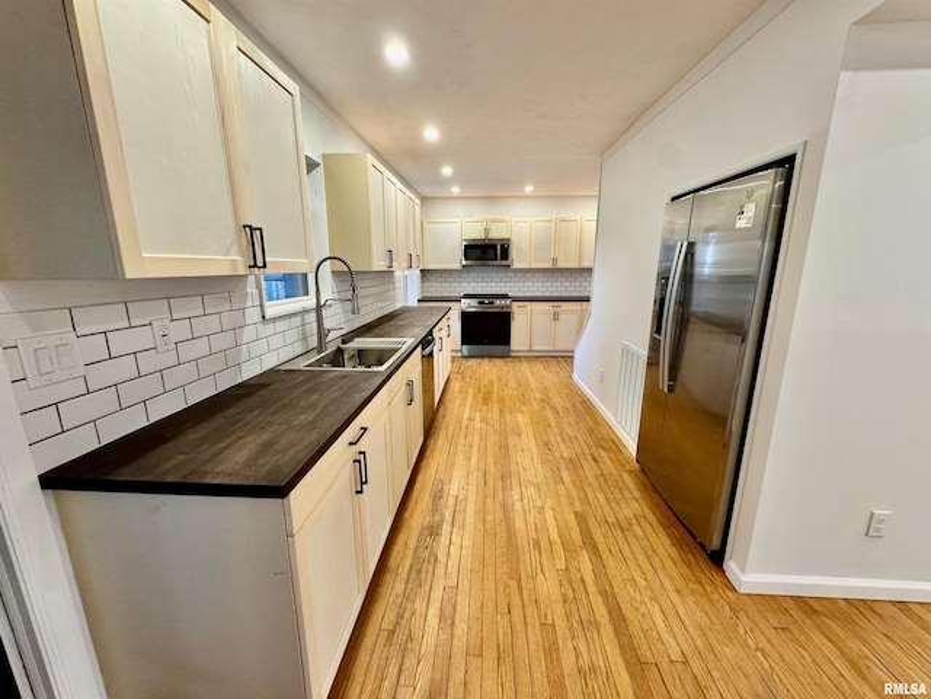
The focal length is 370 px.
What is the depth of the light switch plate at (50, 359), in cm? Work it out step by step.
Edges: (22, 364), (80, 350)
Real span ≈ 15.5 cm
Span in pixels = √((80 - 22)² + (364 - 350)²) = 60 px
Depth = focal length · real span / span in pixels = 370 · 15.5 / 60 = 95.6 cm
